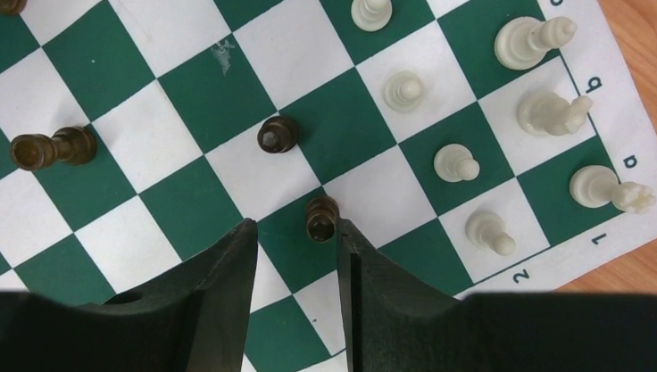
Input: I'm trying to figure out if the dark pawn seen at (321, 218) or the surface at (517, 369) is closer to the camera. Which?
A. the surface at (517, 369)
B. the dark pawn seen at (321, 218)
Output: A.
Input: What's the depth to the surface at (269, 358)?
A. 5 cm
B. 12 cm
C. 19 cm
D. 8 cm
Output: C.
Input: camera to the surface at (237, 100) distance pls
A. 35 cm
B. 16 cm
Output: B.
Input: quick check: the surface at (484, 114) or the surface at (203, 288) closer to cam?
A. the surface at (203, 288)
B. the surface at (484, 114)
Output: A.
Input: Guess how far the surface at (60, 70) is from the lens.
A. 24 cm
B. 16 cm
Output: B.
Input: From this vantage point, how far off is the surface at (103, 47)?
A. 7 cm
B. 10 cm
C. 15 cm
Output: C.
